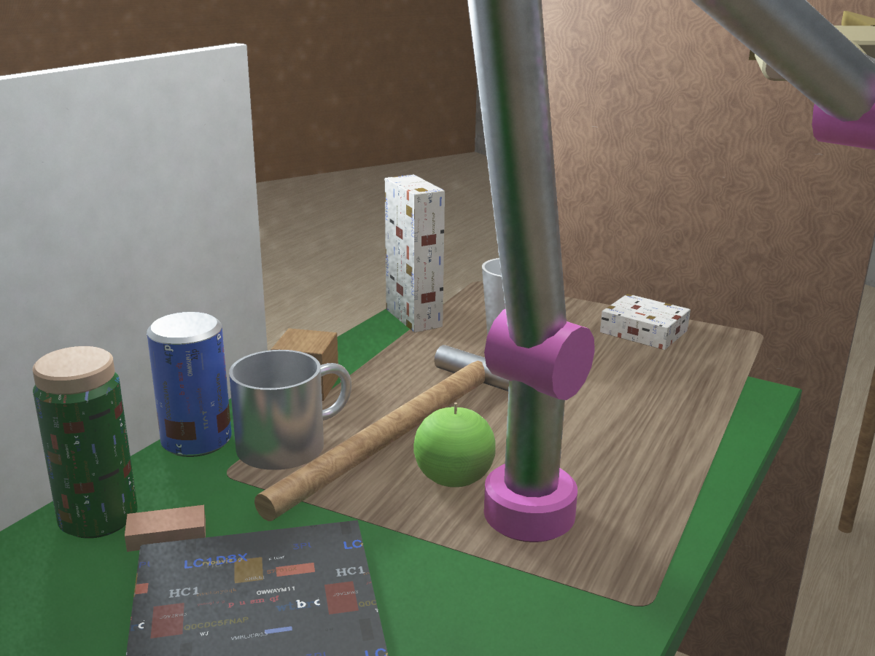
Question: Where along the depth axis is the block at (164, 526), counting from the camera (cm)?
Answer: ~73.3 centimeters.

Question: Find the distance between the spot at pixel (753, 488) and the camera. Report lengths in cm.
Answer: ~83.7 centimeters.

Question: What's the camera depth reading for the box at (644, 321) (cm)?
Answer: ~108.6 centimeters.

